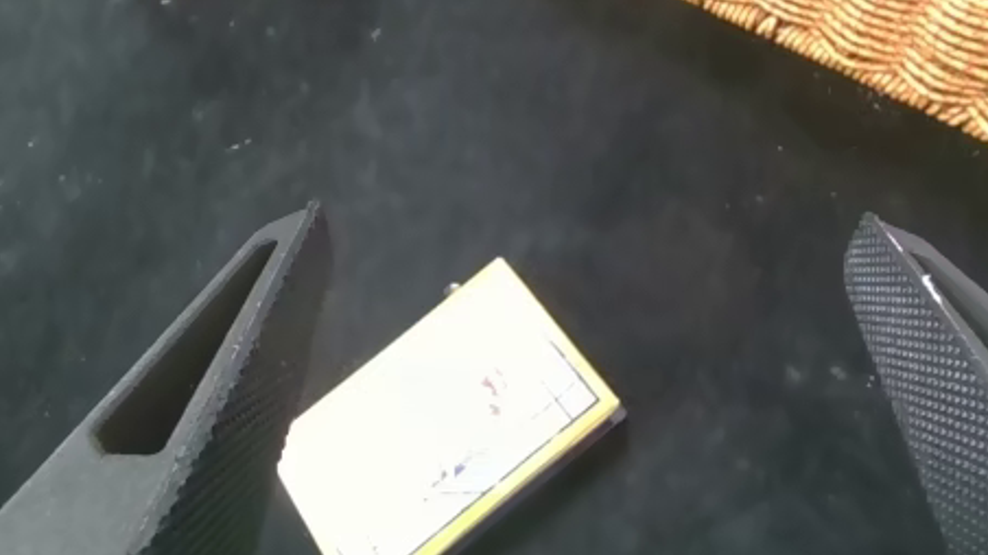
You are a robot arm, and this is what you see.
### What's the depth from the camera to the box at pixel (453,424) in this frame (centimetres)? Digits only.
21.5

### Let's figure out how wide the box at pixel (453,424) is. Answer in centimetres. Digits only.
6.3

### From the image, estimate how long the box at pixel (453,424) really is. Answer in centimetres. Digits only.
9.7

